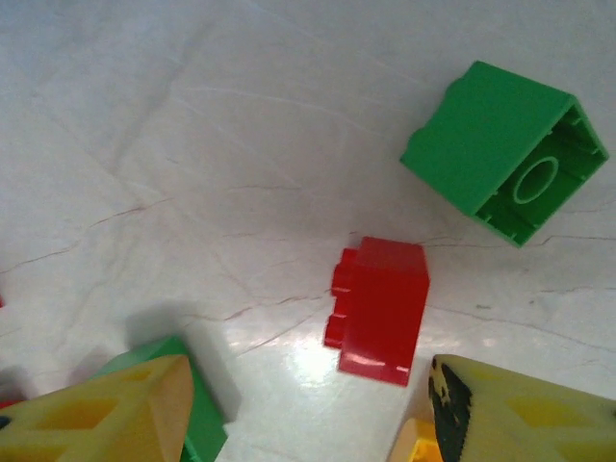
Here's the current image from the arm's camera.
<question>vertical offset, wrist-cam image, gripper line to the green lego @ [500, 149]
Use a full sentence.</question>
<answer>In the eye-in-hand camera, the up/down gap between the gripper's aim and the green lego @ [500, 149] is 5.2 centimetres up.</answer>
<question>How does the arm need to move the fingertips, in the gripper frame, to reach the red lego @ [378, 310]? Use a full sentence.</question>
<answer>Measured from the fingertips in the gripper frame, the red lego @ [378, 310] lies 1.8 centimetres right, 1.1 centimetres up and 1.1 centimetres forward.</answer>
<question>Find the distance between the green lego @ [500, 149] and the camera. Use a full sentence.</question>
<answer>Relative to the camera, the green lego @ [500, 149] sits at a depth of 8.4 centimetres.</answer>
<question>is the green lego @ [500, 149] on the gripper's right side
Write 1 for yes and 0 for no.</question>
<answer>1</answer>
